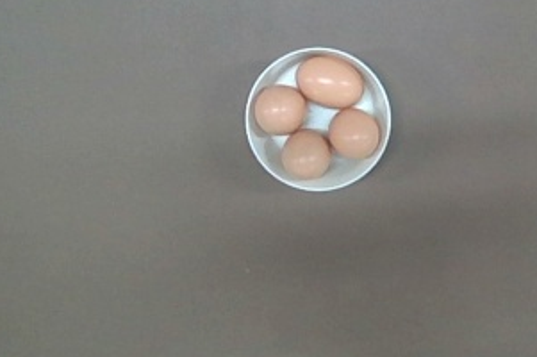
Would a negative result for the width of the bowl at (343, 170) minus the width of the egg at (327, 77) indicate a calculation mistake?
Yes
Which one would leave more free room on a small plate if set down on it, the bowl at (343, 170) or the egg at (327, 77)?
The egg
